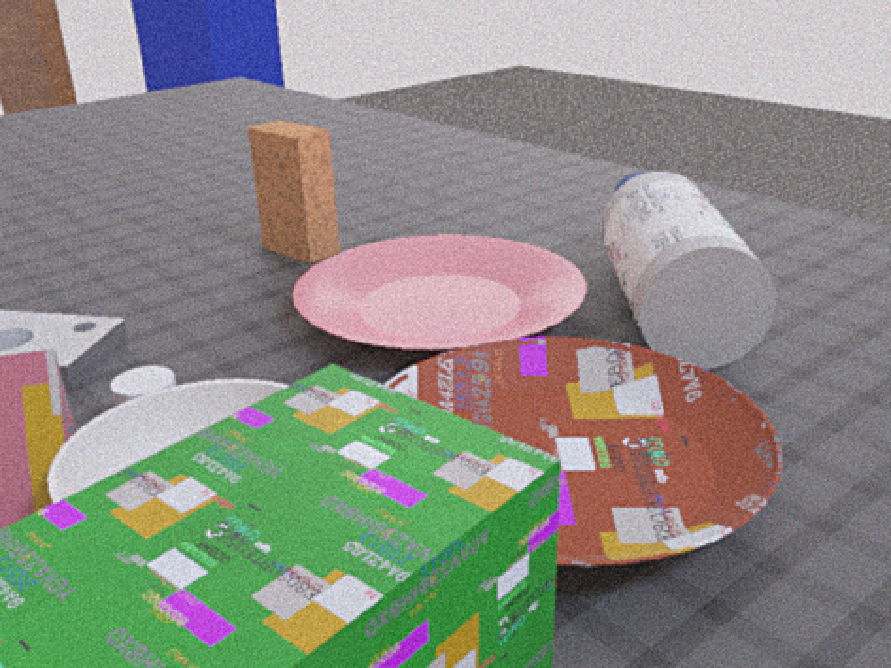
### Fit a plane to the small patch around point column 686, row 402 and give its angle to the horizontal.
32°

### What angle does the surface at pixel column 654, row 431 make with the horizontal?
0°

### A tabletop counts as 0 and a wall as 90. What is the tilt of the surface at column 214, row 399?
86°

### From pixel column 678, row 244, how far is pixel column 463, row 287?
5.4 inches

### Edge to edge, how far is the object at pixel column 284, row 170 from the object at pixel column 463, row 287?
1.3 inches

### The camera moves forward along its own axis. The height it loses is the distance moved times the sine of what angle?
26°

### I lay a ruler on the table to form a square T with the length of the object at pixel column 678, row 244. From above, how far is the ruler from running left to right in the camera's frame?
1°

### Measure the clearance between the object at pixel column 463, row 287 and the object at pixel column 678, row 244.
0.7 inches

